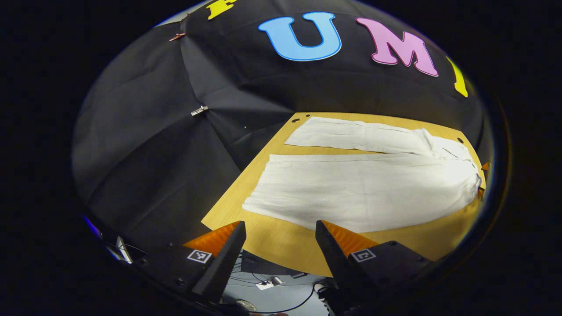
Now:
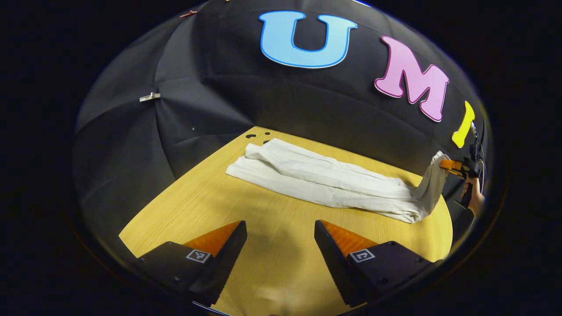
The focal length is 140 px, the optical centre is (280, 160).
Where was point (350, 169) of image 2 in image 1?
[380, 130]
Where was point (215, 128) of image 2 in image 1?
[264, 123]
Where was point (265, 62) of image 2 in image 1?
[285, 62]
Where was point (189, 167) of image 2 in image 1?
[251, 157]
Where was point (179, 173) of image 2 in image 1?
[243, 166]
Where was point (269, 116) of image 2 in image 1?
[305, 102]
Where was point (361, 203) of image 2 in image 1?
[391, 152]
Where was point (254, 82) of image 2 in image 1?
[283, 79]
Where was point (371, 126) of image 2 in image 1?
[386, 92]
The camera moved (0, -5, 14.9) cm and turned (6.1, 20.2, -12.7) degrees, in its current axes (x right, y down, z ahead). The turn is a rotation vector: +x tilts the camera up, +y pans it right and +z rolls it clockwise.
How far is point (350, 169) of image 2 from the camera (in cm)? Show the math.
In image 1: (380, 130)
Lens distortion: too large to triangulate
Depth ≈ 45.7 cm
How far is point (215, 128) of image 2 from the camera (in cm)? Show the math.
In image 1: (264, 123)
Lens distortion: too large to triangulate
Depth ≈ 63.6 cm
